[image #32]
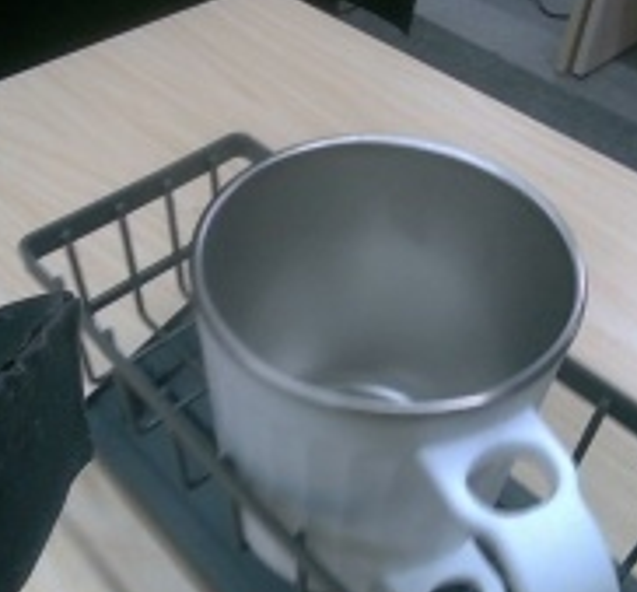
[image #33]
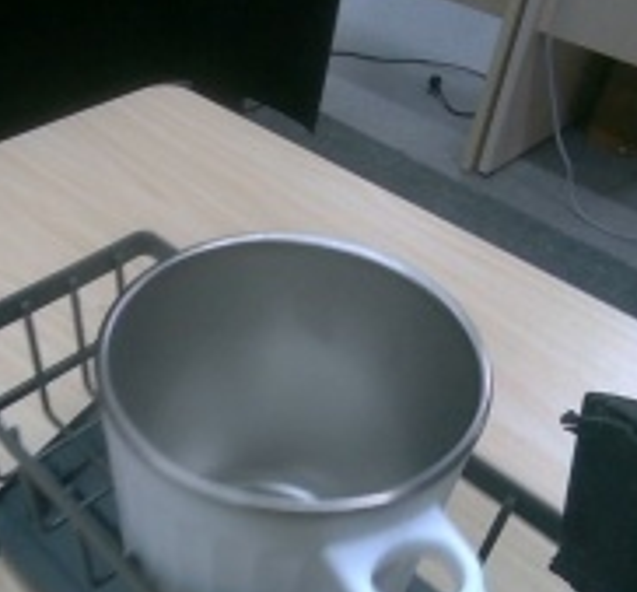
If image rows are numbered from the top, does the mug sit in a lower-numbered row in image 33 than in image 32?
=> no
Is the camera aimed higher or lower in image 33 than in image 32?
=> higher
